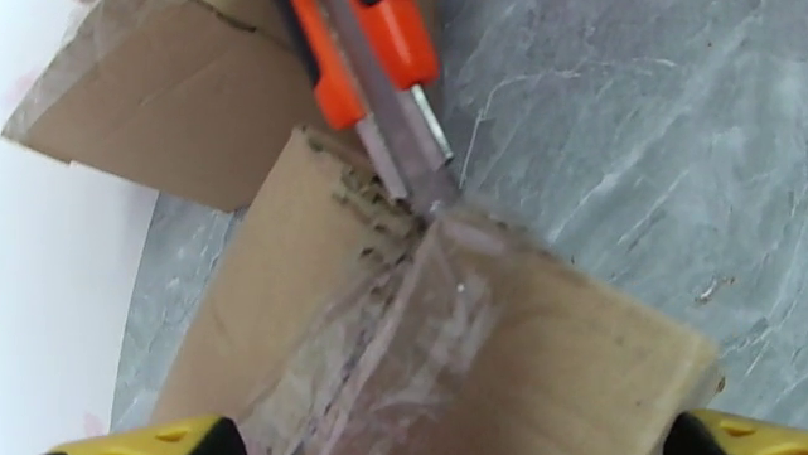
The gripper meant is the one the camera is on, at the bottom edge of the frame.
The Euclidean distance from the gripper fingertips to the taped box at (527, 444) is 1.2 centimeters.
